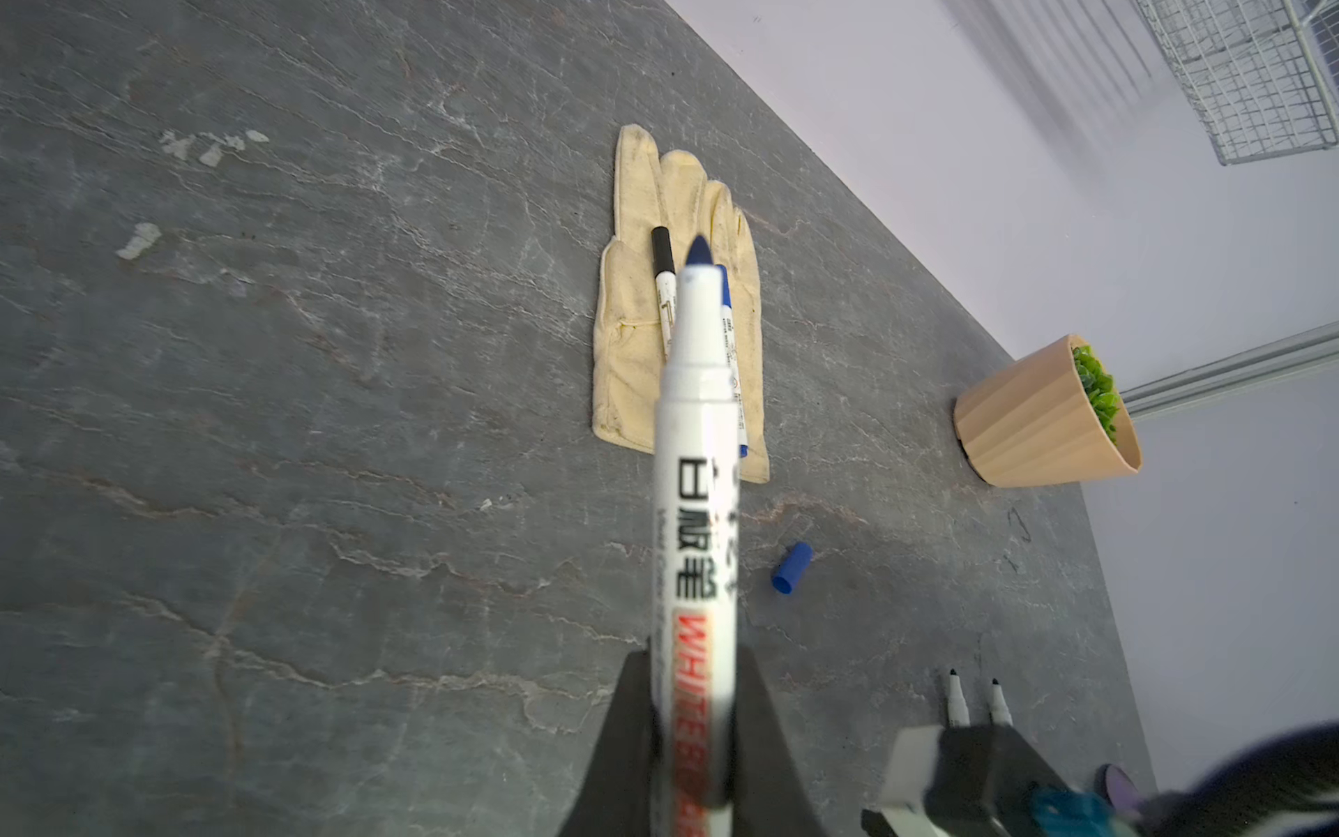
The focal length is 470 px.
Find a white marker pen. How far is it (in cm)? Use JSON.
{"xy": [694, 538], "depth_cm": 6.6}
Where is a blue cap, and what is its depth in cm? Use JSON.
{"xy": [788, 573], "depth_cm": 29.8}
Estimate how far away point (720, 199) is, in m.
0.385
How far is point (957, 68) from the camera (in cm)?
49.2
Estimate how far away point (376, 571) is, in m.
0.189
